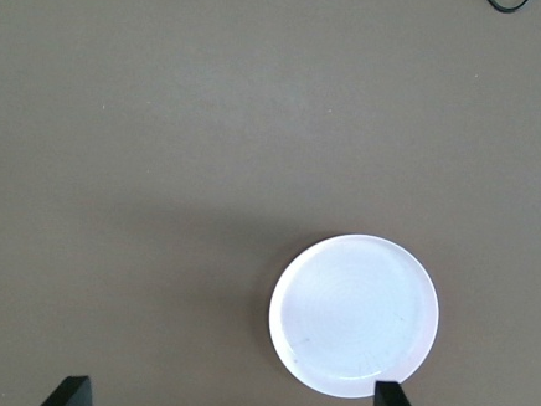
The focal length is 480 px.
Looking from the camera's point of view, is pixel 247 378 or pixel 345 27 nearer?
pixel 345 27

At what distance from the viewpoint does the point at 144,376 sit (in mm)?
544

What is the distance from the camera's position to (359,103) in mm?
516

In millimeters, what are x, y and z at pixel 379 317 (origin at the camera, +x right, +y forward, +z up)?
(121, 532, -127)

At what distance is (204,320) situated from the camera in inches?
21.18

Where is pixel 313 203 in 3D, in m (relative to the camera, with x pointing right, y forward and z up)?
(0.047, 0.526, 0.000)

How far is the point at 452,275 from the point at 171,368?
0.335 metres

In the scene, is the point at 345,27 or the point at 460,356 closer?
the point at 345,27

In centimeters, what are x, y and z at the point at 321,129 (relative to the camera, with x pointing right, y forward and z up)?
(5.5, 51.8, 7.8)

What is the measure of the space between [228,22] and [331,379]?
0.404 meters

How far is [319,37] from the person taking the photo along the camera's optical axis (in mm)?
508

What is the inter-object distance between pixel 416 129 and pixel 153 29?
11.74 inches

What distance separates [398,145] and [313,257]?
0.498 feet

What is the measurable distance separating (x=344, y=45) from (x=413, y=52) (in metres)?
0.074

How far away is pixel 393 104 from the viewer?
516 mm

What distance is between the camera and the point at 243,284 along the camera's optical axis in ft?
1.753

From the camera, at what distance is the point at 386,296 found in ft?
1.735

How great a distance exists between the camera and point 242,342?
541 millimetres

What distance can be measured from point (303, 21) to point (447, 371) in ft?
1.383

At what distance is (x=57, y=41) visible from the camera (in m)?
0.506
